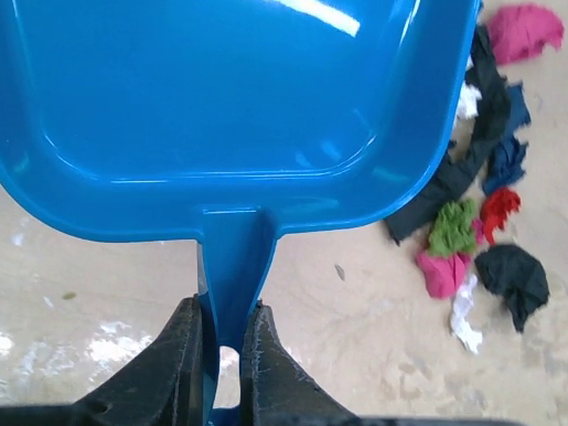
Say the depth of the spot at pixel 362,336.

~40 cm

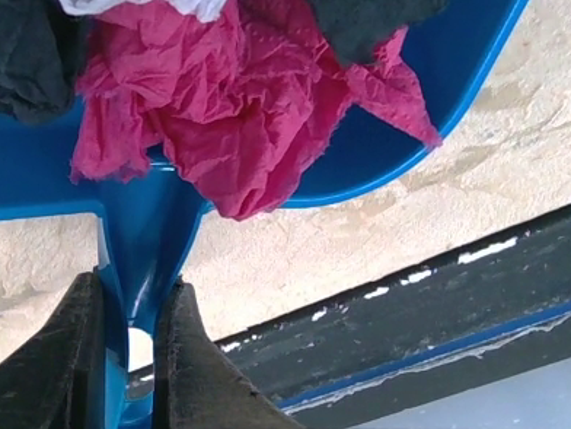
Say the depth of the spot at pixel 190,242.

~12 cm

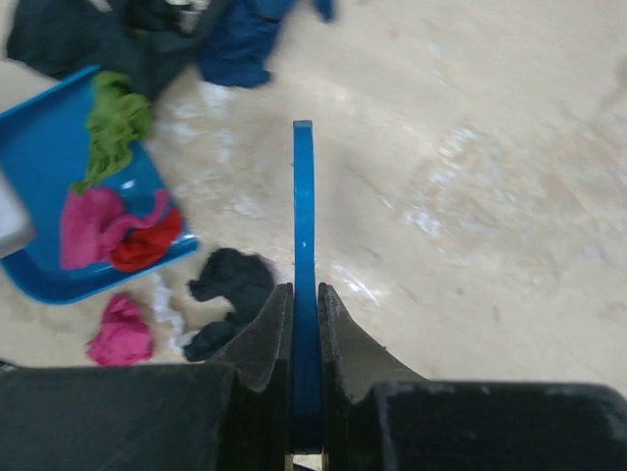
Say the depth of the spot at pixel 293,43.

~26 cm

